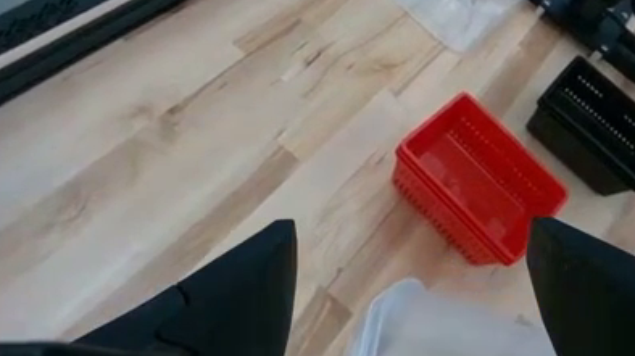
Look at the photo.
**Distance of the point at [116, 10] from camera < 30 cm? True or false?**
False

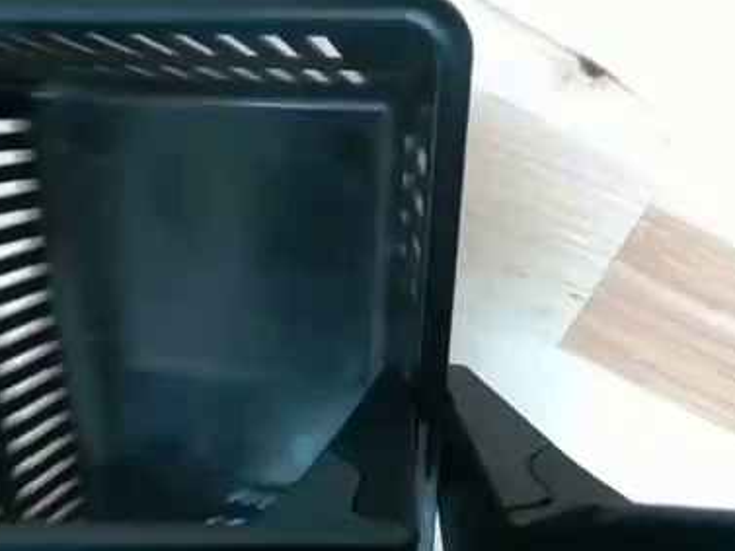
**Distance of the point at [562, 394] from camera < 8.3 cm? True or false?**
False

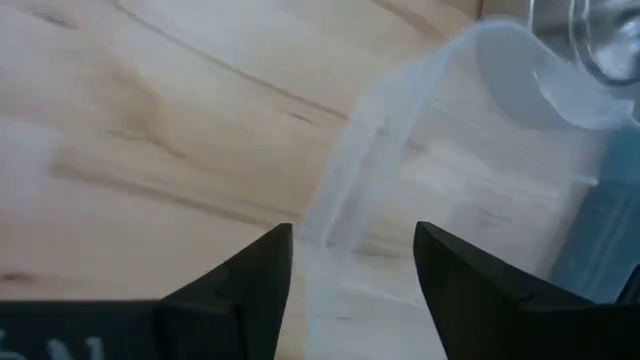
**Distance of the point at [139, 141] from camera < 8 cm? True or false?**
False

